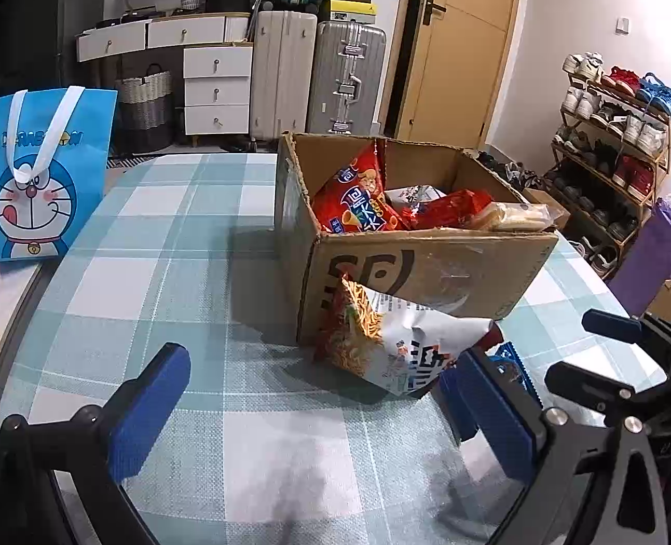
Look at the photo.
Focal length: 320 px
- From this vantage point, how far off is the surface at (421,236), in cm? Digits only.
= 18.2
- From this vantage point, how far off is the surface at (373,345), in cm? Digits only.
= 16.7
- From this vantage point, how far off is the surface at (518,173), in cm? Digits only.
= 181.5
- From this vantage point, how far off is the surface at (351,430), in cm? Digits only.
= 19.2
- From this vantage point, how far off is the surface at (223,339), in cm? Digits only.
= 23.3
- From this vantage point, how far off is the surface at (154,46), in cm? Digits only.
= 108.0
